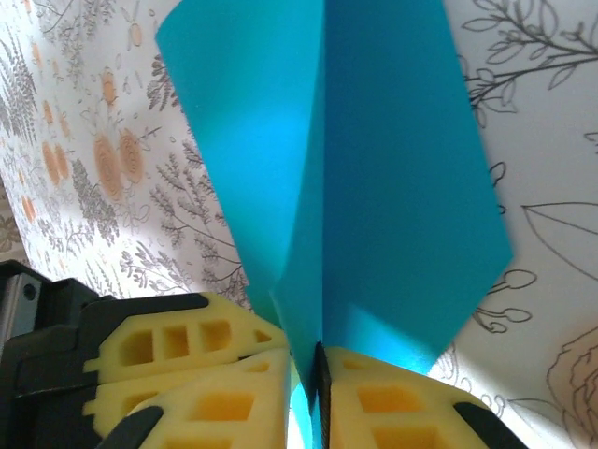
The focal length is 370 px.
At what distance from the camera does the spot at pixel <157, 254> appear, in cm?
About 20.8 centimetres

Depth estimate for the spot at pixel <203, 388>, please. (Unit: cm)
About 6.9 centimetres

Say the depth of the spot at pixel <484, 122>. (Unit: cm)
About 7.2 centimetres

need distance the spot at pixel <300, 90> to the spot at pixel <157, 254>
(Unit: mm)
About 145 millimetres

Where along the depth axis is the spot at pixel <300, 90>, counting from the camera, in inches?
About 4.0 inches

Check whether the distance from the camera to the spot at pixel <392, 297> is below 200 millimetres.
Yes

